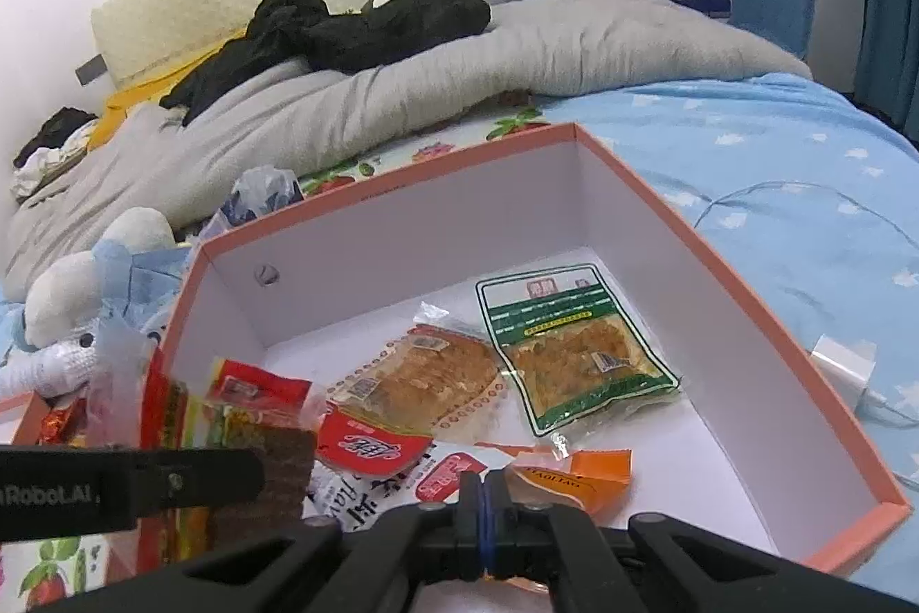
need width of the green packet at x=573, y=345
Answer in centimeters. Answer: 9.8 cm
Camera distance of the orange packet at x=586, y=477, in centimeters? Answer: 25.8 cm
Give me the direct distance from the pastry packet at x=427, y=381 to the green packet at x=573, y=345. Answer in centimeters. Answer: 10.2 cm
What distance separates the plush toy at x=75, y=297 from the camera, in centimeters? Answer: 44.7 cm
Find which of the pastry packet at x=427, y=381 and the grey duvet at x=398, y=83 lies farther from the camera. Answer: the grey duvet
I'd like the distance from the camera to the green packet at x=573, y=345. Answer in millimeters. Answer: 347 mm
